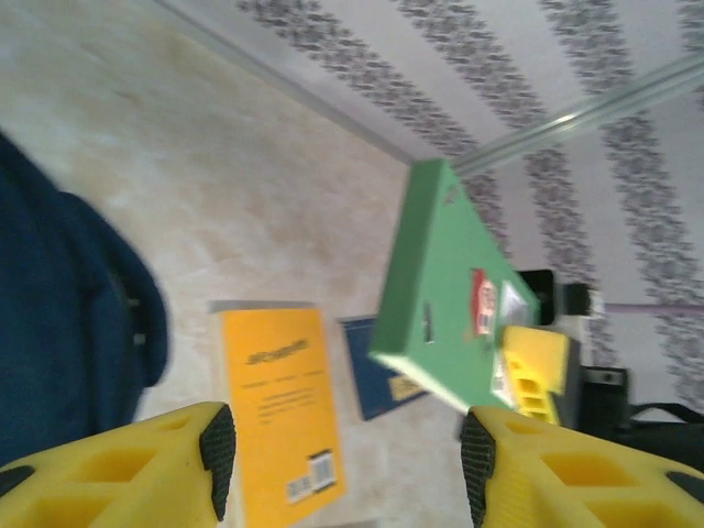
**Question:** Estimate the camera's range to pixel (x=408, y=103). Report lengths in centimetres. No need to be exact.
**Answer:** about 72 centimetres

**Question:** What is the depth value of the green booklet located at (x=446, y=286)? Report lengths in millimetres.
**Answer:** about 180 millimetres

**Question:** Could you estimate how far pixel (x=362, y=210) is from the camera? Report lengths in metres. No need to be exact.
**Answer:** about 0.67 metres

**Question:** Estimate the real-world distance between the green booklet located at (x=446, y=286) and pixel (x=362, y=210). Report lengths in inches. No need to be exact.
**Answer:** about 20 inches

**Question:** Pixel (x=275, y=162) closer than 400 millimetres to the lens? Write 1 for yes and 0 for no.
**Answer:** 0

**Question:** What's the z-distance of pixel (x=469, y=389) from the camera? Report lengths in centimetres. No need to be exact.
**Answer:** about 19 centimetres

